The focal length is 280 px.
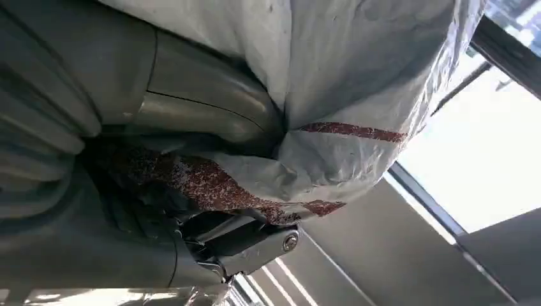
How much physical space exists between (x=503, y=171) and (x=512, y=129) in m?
0.404

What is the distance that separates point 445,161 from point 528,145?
64.9 cm

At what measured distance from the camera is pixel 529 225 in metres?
2.433

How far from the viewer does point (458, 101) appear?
2579mm

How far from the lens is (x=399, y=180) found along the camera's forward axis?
9.966ft

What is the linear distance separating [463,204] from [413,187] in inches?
19.95

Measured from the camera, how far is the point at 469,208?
9.261ft

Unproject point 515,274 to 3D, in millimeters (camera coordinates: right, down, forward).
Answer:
(2353, 1156, 2641)

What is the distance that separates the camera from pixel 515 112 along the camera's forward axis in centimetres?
233.7

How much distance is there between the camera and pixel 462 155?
2707mm

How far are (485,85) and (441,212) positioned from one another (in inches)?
51.98

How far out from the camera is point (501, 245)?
8.631 ft

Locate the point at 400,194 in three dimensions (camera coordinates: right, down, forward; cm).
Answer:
(139.6, 42.8, 298.7)

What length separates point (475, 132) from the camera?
8.438 feet

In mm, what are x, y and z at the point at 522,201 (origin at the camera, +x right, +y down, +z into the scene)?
(2301, 433, 2513)

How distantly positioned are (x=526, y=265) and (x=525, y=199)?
2.096 ft

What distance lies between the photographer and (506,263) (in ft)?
8.721

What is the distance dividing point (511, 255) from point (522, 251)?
0.339ft
